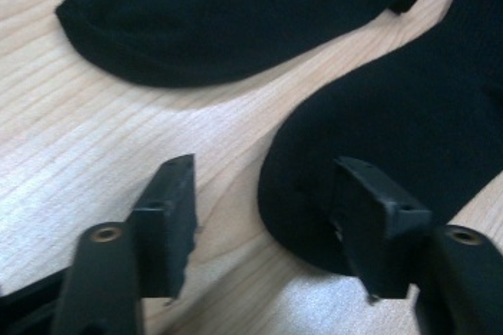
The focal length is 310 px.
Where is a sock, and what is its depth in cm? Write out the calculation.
Location: (432, 113)
Opposite edges: (369, 63), (463, 204)
Apparent span = √((463 - 369)² + (204 - 63)²) = 169 px
Physical span ≈ 7.9 cm
Depth = focal length × physical span / apparent span = 310 × 7.9 / 169 = 14.5 cm
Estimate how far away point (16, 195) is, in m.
0.10
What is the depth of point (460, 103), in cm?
15.7
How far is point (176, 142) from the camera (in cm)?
11.9
